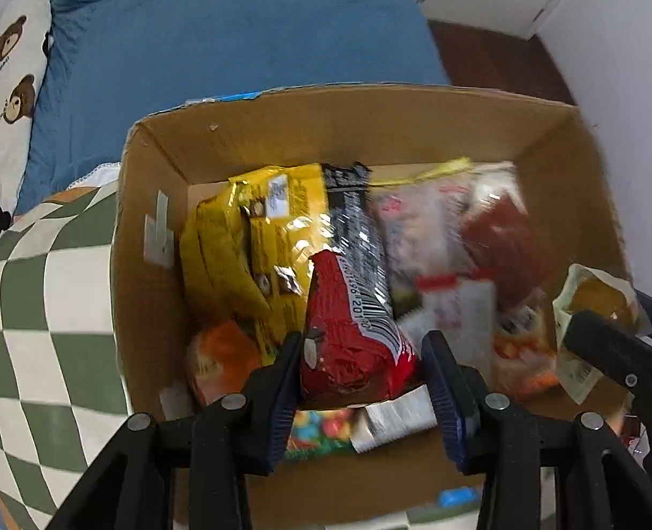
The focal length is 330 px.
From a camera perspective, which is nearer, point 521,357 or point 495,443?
point 495,443

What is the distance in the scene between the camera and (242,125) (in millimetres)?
198

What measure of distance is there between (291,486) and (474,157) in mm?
304

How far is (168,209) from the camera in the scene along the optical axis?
214 mm

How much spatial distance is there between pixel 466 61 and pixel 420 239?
5.474ft

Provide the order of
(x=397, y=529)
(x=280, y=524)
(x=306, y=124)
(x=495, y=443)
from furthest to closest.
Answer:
(x=397, y=529) → (x=306, y=124) → (x=280, y=524) → (x=495, y=443)

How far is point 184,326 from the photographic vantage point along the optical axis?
21.5 cm

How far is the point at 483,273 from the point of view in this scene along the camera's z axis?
22.5cm

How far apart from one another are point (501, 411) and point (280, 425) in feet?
0.185

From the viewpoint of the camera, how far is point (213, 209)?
20.8 cm

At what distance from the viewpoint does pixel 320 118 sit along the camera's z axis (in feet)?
0.643

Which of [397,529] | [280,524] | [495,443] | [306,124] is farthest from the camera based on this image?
[397,529]

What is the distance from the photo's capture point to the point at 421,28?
2.563 feet

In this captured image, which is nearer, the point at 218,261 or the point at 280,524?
the point at 280,524

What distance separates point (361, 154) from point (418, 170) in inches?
2.16

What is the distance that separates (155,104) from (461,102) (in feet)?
2.523

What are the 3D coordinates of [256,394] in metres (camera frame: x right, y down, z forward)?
(-0.020, 0.035, 0.084)

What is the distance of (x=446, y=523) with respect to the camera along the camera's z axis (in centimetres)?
24.0

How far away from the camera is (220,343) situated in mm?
195

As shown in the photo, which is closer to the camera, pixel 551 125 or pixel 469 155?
pixel 551 125

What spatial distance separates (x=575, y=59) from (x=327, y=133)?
2.025 metres

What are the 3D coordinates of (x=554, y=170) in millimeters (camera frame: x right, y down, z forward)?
(190, -79, 220)

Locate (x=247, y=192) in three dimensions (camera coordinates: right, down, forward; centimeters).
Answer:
(-5.6, -5.0, 22.4)
